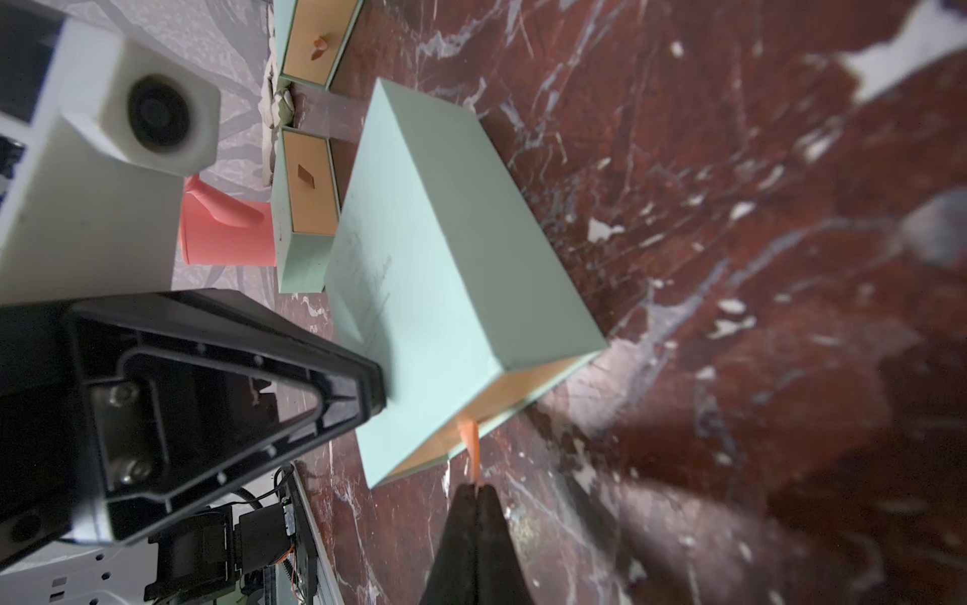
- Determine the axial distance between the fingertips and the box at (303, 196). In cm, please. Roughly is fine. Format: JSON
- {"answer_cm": 19}
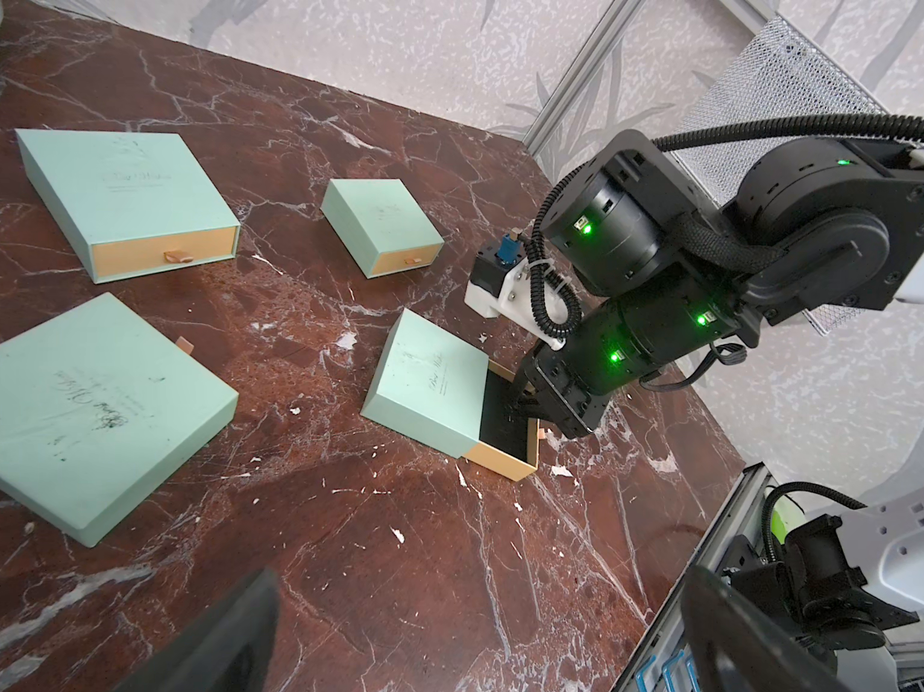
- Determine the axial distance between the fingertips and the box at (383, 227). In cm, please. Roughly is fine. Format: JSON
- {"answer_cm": 35}
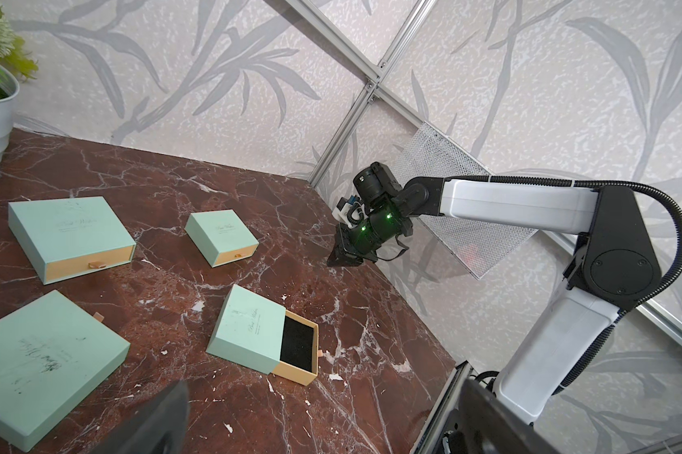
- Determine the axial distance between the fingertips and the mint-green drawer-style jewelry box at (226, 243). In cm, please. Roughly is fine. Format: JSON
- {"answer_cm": 35}
